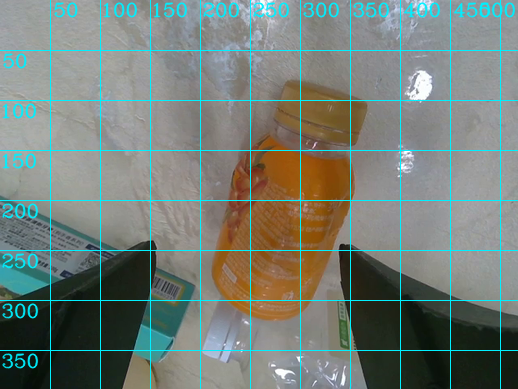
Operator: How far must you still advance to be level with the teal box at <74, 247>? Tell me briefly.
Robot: That'd be 0.043 meters.
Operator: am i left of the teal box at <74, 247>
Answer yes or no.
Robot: No
